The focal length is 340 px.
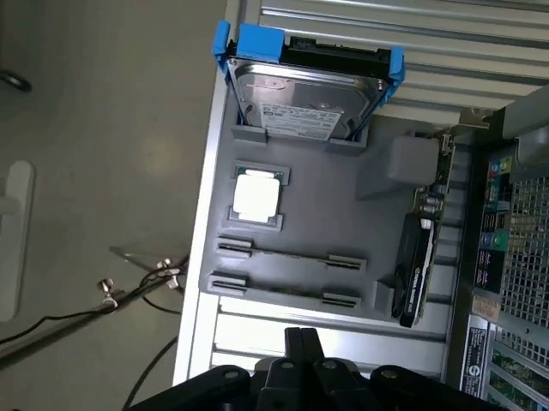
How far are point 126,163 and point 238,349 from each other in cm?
107.0

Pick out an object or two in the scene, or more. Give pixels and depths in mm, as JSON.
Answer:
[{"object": "ram", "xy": [286, 253], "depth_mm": 338}, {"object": "grey tray", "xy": [343, 202], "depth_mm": 340}]

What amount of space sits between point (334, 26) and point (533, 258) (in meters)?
0.29

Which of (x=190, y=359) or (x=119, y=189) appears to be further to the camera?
(x=119, y=189)

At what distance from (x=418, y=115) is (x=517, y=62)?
119 mm

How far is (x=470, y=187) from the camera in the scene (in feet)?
1.10

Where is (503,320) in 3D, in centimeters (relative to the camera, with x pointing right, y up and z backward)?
(18.9, -9.2, -27.4)

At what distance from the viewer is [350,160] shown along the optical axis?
1.123 ft

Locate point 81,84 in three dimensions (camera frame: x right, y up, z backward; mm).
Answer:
(-727, 475, -1265)

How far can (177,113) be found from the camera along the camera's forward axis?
123.9cm

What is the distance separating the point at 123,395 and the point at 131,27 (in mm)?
1359

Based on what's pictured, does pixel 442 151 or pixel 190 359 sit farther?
pixel 190 359

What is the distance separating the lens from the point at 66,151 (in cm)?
124.9

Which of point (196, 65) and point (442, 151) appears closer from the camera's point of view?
point (442, 151)

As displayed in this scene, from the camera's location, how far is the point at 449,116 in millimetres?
353

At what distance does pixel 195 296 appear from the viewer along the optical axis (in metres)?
0.35

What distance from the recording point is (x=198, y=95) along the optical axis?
4.061 ft

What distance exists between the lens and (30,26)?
1.29 meters
